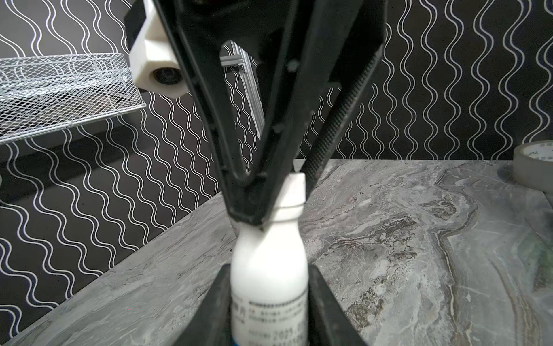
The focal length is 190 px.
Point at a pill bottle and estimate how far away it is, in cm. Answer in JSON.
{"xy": [269, 255], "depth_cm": 7.2}
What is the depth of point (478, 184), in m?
0.361
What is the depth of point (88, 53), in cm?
47.0
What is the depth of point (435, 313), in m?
0.212
